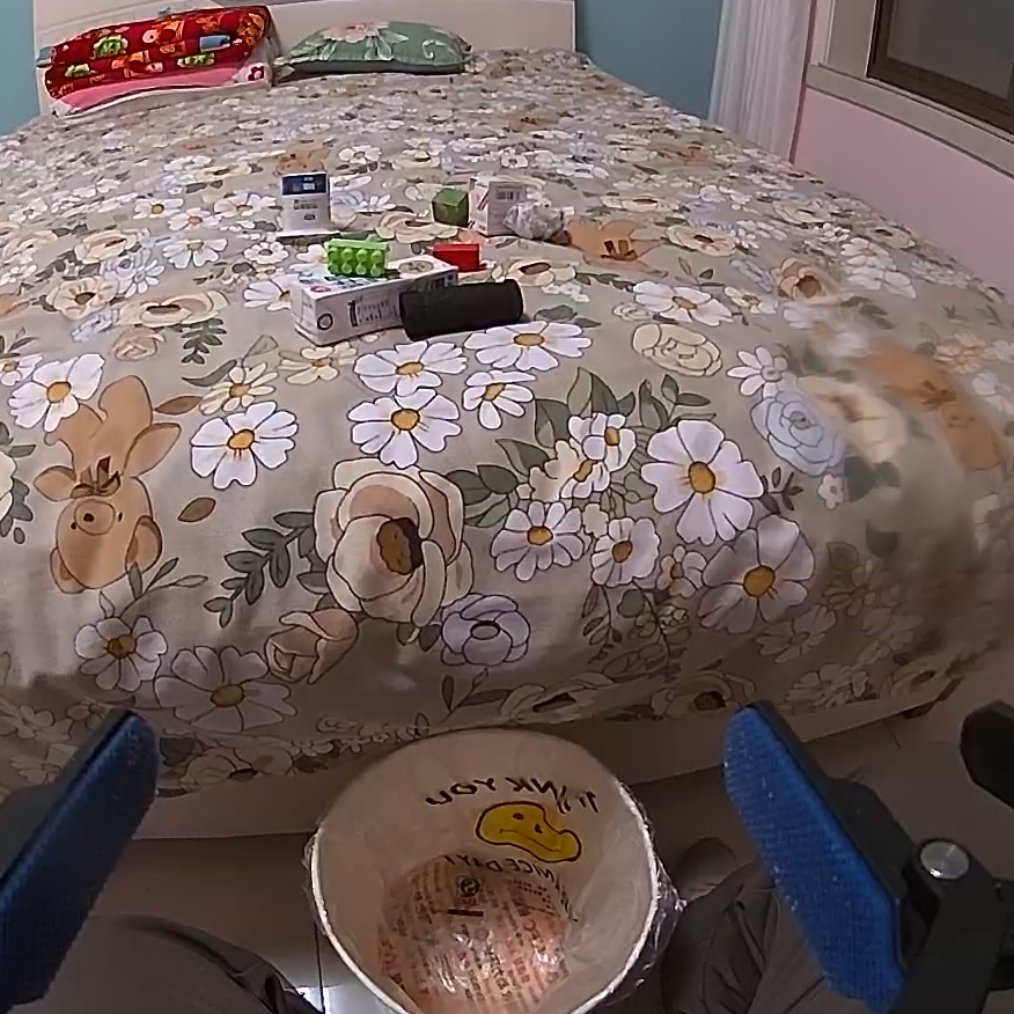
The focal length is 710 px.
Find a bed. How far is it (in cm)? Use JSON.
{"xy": [111, 486], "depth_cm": 38.1}
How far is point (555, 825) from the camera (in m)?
0.590
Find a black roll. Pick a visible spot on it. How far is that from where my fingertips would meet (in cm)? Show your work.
Where the fingertips would meet: pixel (444, 702), depth ~ 13.1 cm
Black roll: pixel (461, 309), depth ~ 48.5 cm
Forward = object depth - fingertip depth = 48.5 - 13.1 = 35.4 cm
Right of the fingertips ~ 1.1 cm
Down from the fingertips ~ -18.1 cm
Total distance = sqrt(forward**2 + right**2 + down**2) = sqrt(35.4**2 + 1.1**2 + (-18.1)**2) = 39.8 cm
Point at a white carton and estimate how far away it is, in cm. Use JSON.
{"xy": [366, 303], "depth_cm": 48.3}
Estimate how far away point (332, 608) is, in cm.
37.4
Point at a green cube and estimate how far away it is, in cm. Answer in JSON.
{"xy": [449, 203], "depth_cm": 68.2}
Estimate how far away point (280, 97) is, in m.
1.468
